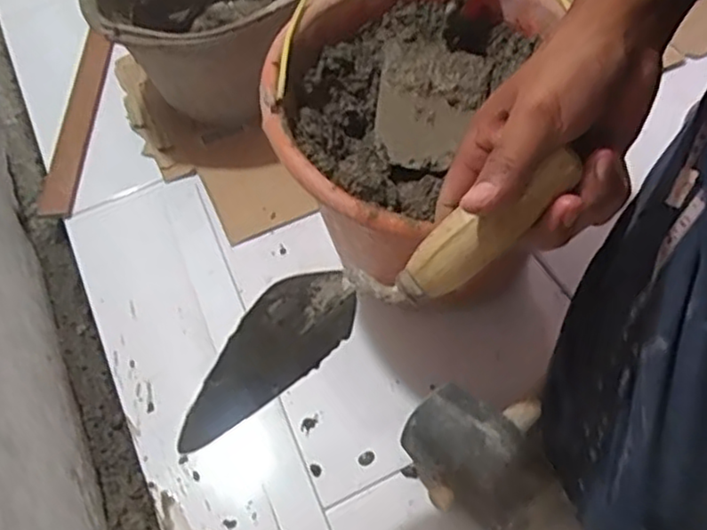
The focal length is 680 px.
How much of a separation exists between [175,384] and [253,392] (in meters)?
0.222

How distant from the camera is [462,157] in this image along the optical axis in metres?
0.389

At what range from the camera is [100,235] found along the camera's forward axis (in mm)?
717

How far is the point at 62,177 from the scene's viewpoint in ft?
2.456

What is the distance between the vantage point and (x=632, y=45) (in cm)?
36.3

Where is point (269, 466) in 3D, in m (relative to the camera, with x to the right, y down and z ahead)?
(-0.069, 0.165, 0.562)

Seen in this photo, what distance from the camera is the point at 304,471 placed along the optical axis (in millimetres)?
557

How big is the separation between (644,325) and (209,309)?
1.298 feet

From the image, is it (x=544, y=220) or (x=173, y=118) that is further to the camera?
(x=173, y=118)

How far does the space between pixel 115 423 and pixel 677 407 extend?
1.546 feet

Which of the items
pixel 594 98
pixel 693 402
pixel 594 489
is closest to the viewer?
pixel 594 98

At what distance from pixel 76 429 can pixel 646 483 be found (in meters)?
0.443

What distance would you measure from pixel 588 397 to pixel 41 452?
1.264ft

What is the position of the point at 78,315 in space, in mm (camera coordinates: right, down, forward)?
(-280, 51, 698)

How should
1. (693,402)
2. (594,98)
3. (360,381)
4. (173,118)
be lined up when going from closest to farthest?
(594,98)
(693,402)
(360,381)
(173,118)

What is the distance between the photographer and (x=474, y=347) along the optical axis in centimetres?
60.6

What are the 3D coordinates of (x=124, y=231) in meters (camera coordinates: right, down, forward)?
(-0.240, -0.035, 0.720)

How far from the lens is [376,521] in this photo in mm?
531

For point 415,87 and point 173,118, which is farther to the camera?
point 173,118

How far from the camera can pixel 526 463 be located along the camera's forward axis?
47.0cm

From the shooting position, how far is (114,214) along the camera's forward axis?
2.393 feet

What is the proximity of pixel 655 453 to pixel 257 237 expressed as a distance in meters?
0.424

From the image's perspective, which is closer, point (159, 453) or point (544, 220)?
point (544, 220)
